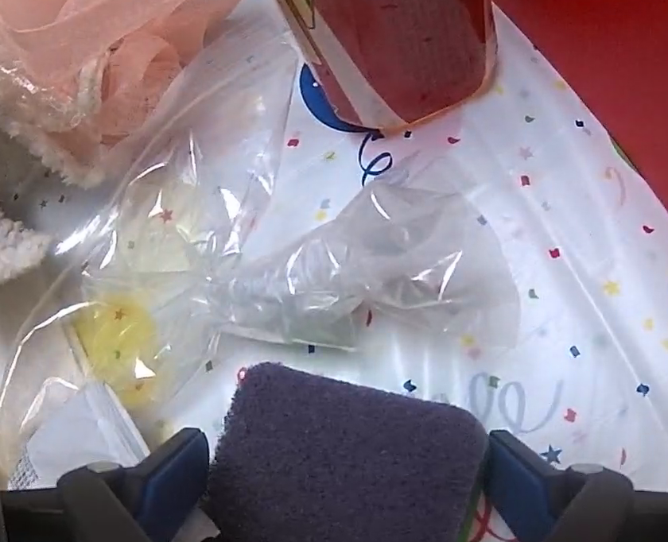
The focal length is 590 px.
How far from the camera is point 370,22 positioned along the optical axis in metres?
0.160

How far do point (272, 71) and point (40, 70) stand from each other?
0.097 meters

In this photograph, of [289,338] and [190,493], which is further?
[289,338]

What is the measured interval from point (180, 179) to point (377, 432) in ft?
0.472

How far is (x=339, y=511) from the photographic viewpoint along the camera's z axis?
12.1 centimetres

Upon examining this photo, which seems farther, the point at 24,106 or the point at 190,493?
the point at 24,106

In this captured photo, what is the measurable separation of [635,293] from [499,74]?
9.6 cm

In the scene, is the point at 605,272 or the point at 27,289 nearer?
the point at 605,272

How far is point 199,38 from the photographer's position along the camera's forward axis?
0.209 m

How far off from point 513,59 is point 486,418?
133 mm

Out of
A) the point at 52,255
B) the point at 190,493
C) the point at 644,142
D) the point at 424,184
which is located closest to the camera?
the point at 190,493

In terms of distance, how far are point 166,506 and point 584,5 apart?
17.5cm

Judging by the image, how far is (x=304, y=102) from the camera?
0.226 m

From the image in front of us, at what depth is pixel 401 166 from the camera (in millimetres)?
205

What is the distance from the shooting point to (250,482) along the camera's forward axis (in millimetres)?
127

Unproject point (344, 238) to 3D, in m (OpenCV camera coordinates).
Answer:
(0.003, -0.010, 0.183)

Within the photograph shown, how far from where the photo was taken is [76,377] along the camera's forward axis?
0.204 metres

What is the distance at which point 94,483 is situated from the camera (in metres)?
0.086

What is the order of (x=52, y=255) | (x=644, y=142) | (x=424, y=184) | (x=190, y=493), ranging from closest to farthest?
(x=190, y=493) < (x=644, y=142) < (x=424, y=184) < (x=52, y=255)

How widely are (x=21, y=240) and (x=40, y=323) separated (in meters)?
0.038

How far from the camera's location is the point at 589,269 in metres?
0.173

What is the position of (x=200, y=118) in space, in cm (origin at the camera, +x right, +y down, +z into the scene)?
(-5.4, -6.2, 23.0)

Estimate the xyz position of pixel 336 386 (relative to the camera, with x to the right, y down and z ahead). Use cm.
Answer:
(0.1, 2.6, 13.4)
